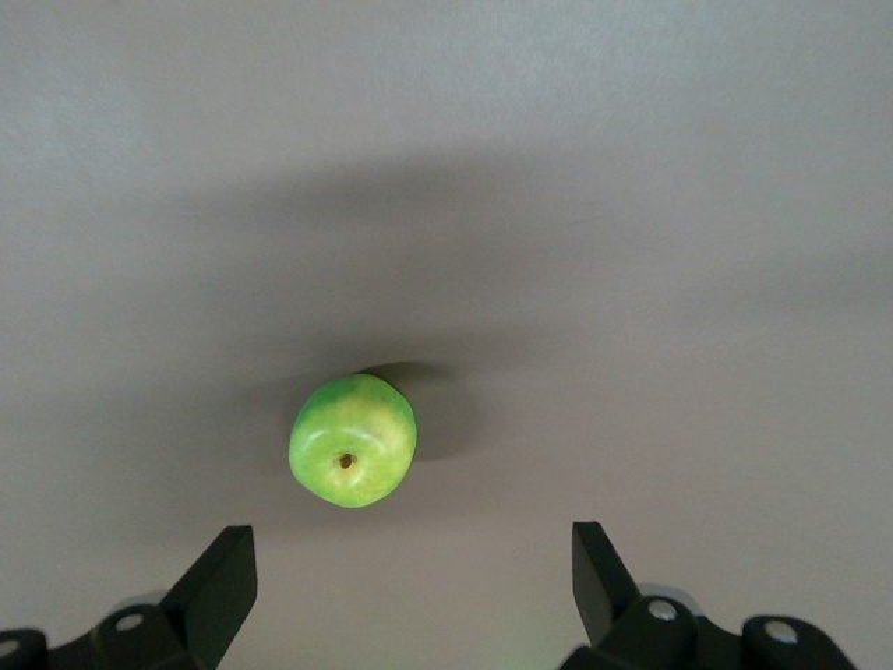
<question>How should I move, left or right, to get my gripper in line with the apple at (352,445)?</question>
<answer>left</answer>
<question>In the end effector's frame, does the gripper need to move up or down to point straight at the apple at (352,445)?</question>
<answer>down</answer>
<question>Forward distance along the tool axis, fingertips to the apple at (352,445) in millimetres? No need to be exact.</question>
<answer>157 millimetres</answer>
